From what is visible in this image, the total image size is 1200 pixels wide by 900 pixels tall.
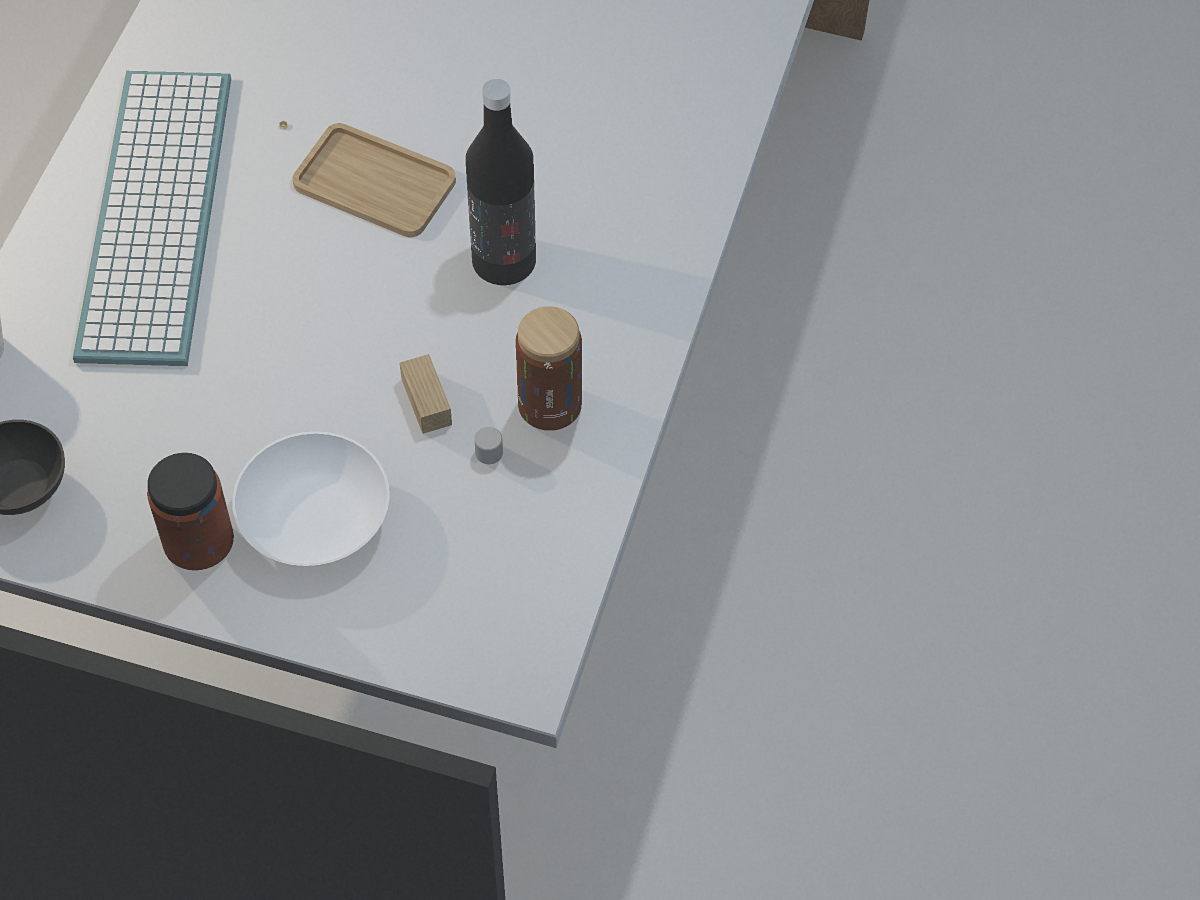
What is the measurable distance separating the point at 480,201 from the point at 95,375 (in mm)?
485

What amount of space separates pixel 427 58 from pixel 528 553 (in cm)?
72.8

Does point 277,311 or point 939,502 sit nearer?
point 277,311

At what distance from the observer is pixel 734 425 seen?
3.272 m

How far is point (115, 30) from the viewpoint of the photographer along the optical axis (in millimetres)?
3671

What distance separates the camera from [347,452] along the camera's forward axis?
248.0 centimetres

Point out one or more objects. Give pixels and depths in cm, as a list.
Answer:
- bottle (501, 193): 249.0 cm
- keyboard (154, 220): 266.3 cm

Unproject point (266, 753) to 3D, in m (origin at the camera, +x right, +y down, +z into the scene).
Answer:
(-0.298, 0.272, 2.007)

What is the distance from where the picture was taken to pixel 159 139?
8.943ft

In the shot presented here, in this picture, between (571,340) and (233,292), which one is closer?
(571,340)

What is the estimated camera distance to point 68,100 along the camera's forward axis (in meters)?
3.591

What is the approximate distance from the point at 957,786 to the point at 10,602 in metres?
1.318

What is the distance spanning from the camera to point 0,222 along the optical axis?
3459mm

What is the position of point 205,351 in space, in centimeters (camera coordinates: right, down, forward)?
(-45.4, -11.3, 258.0)

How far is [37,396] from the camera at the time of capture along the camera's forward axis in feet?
8.351

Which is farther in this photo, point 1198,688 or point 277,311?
point 1198,688

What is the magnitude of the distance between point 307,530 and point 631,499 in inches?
14.06

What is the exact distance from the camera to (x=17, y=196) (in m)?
3.486
